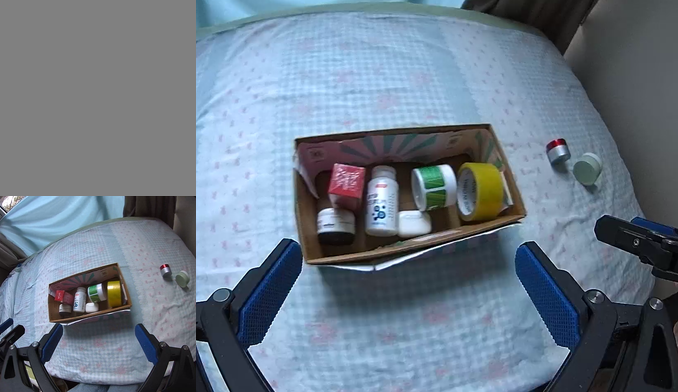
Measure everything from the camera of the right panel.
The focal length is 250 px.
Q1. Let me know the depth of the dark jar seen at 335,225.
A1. It's roughly 13 inches from the lens.

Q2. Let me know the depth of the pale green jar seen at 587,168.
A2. It's roughly 21 inches from the lens.

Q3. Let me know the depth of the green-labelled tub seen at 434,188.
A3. It's roughly 15 inches from the lens.

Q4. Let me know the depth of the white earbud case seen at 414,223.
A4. It's roughly 16 inches from the lens.

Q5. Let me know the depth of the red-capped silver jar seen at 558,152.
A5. It's roughly 21 inches from the lens.

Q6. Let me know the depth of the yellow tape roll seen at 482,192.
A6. It's roughly 15 inches from the lens.

